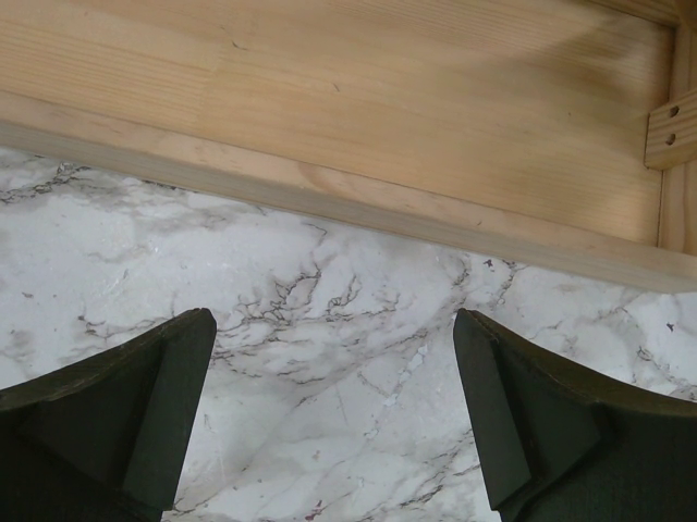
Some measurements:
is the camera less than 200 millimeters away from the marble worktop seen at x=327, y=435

nope

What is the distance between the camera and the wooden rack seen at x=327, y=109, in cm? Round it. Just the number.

29

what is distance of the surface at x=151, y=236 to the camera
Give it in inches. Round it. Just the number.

11

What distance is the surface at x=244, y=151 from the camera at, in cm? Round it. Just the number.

23

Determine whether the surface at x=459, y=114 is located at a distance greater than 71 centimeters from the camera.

nope

